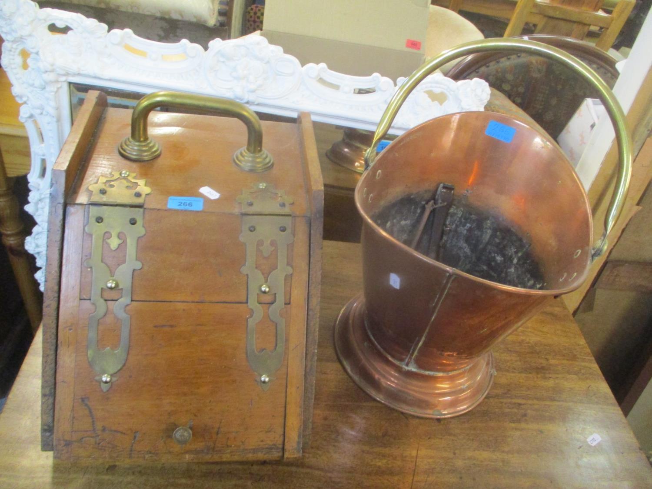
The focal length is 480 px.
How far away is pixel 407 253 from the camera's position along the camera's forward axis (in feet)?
1.80

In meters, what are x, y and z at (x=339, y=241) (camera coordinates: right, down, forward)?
(0.04, -0.01, 1.24)

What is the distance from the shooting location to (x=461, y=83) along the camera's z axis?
2.84 feet

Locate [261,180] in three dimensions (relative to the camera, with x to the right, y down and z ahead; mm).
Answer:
(-90, -89, 657)

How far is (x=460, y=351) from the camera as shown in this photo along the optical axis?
646mm

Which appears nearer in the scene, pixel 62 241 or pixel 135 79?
pixel 62 241

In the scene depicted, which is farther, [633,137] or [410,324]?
[633,137]

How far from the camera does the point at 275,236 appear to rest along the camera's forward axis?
0.62 m

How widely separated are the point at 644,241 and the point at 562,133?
1.12 ft

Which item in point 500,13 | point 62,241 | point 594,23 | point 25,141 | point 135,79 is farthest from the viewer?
point 500,13

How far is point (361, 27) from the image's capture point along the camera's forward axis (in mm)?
895

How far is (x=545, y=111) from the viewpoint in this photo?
4.35 feet

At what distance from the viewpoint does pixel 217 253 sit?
0.60m

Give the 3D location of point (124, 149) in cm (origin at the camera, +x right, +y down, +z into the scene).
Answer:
(-27, -13, 64)

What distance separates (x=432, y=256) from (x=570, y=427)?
13.5 inches

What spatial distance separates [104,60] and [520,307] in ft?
2.48

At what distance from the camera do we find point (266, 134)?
76 cm

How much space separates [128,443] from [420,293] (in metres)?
0.40

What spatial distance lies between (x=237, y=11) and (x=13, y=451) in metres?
1.75

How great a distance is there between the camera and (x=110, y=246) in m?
0.58

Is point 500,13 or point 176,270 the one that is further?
point 500,13

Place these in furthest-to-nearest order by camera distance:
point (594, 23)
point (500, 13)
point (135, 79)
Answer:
point (500, 13) > point (594, 23) > point (135, 79)

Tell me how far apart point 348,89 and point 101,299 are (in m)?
0.54
